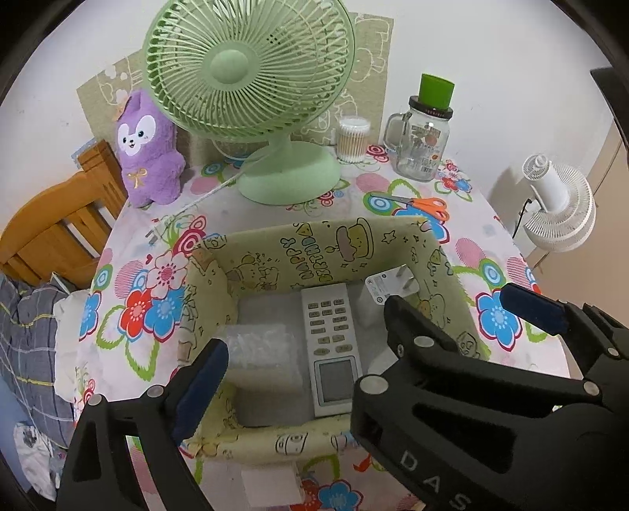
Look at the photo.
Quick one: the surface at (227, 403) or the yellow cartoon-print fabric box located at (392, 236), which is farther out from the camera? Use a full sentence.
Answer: Of the two, the yellow cartoon-print fabric box located at (392, 236) and the surface at (227, 403), the farther is the yellow cartoon-print fabric box located at (392, 236).
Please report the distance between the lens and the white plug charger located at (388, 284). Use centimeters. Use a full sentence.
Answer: The image puts the white plug charger located at (388, 284) at a depth of 19.6 cm.
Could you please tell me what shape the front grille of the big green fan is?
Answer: The front grille of the green fan is round.
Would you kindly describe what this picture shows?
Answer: A black gripper reaches over a table with a floral cloth, which holds a fabric bin with a remote inside, a green fan, a purple plush toy, a glass jar and a pair of scissors.
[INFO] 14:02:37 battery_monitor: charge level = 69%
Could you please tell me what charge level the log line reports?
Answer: The log line reports a charge level of 69%.
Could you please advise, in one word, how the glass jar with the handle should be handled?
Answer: Carefully
